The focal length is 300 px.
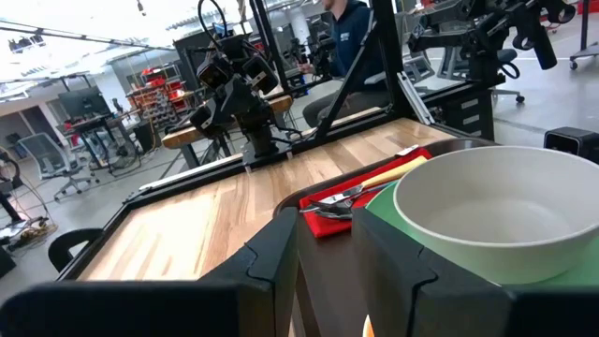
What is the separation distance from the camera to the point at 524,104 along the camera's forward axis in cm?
264.7

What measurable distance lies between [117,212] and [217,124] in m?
0.387

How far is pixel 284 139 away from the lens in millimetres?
805

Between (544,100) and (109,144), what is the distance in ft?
18.653

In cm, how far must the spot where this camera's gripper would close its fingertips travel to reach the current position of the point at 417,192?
26.1

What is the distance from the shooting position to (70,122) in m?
4.561

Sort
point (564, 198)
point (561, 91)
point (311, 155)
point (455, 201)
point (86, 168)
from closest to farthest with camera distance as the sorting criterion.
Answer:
point (564, 198) → point (455, 201) → point (311, 155) → point (561, 91) → point (86, 168)

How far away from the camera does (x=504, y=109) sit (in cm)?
268.0

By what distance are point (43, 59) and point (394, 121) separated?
5.612 meters

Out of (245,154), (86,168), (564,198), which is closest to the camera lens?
(564,198)

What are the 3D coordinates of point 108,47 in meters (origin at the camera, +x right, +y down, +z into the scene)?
(-2.926, -1.872, 4.542)

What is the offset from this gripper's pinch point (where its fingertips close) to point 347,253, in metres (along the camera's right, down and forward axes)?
(0.046, 0.081, 0.257)

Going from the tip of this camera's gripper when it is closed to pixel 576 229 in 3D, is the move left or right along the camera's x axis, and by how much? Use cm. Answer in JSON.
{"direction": "right", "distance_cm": 23.3}

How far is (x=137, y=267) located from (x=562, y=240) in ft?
1.779

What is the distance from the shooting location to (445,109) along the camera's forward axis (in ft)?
2.519

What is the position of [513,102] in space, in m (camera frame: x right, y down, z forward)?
(1.958, -0.632, 2.772)

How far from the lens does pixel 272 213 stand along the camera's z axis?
1.705 feet

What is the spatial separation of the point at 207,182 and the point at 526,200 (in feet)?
2.153

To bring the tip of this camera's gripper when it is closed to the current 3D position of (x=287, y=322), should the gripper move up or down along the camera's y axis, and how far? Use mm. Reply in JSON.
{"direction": "down", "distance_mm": 24}

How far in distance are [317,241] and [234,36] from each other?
44.5 cm

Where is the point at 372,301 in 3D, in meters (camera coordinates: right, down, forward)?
(0.020, 0.036, 0.084)

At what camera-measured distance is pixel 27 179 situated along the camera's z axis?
4.253m

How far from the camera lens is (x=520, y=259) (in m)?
0.217

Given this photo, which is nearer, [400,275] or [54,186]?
[400,275]

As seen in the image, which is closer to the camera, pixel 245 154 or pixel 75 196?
pixel 245 154

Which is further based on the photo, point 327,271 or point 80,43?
point 80,43

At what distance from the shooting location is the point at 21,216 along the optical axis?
3.603m
